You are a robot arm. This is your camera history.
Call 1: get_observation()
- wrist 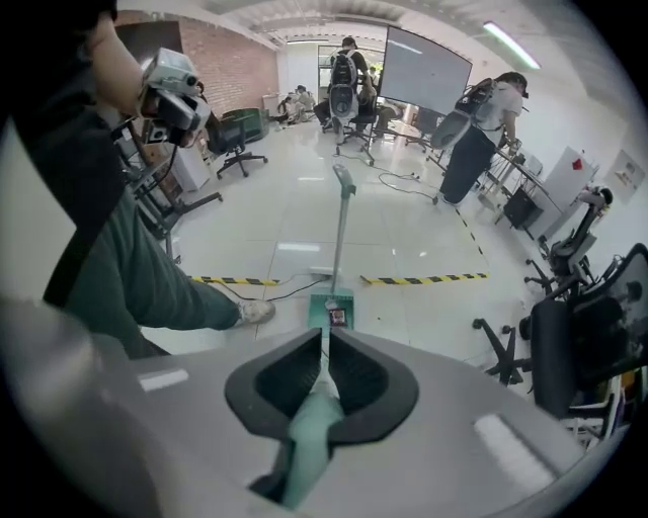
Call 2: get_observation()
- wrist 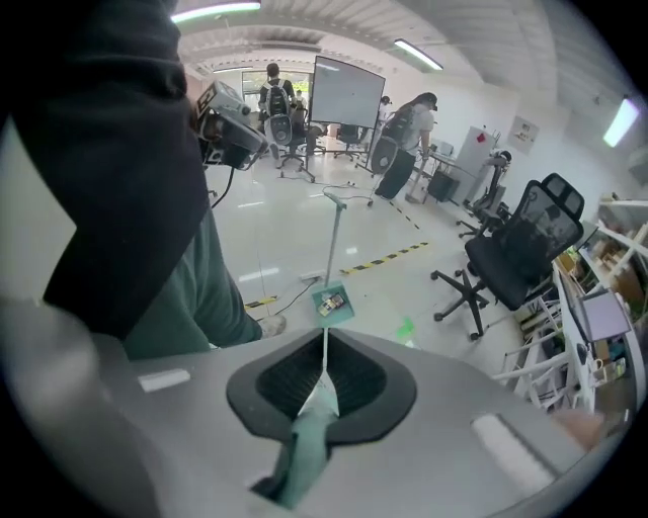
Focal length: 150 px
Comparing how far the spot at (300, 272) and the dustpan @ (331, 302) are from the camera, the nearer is the dustpan @ (331, 302).
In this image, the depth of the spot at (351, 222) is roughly 1.56 metres.
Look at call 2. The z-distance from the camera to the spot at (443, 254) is 1.41 metres.
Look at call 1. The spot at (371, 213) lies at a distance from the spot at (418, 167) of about 1.55 metres.
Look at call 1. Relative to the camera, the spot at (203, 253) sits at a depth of 0.96 metres.
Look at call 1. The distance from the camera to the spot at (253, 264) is 0.92 metres.
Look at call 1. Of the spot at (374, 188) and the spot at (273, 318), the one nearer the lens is the spot at (273, 318).
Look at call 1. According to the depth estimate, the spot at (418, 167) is 1.91 metres from the camera.
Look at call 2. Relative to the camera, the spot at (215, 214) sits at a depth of 1.46 metres.
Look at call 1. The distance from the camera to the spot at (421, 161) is 2.08 metres.
